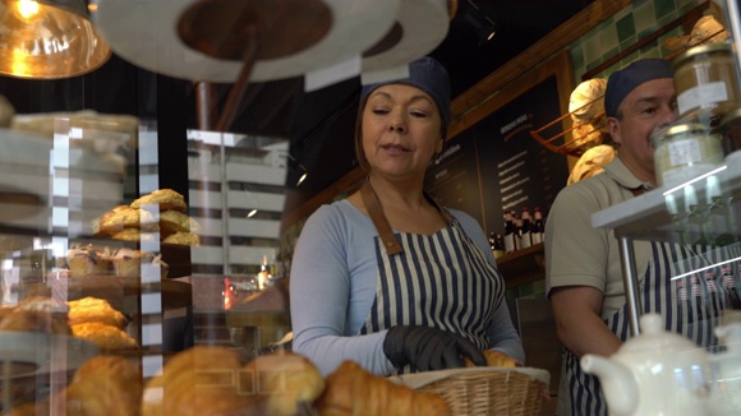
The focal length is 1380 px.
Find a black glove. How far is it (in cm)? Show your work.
Pixel: (428, 349)
Edge pixels: (383, 342), (484, 357)
Size in pixels = √((484 − 383)² + (357 − 342)²) = 102 px
Physical size ≈ 18.1 cm
Distance = focal length × physical size / size in pixels = 1380 × 18.1 / 102 = 244.9 cm
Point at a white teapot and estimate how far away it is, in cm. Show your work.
Pixel: (654, 380)
Edge pixels: (581, 368), (708, 388)
Size in pixels = √((708 − 581)² + (388 − 368)²) = 129 px
Physical size ≈ 20.8 cm
Distance = focal length × physical size / size in pixels = 1380 × 20.8 / 129 = 222.5 cm
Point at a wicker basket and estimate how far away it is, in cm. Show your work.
Pixel: (488, 398)
Edge pixels: (392, 378), (541, 407)
Size in pixels = √((541 − 392)² + (407 − 378)²) = 152 px
Physical size ≈ 25.0 cm
Distance = focal length × physical size / size in pixels = 1380 × 25.0 / 152 = 227.0 cm
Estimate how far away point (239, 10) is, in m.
2.427
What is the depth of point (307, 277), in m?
2.549
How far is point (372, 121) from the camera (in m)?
2.765
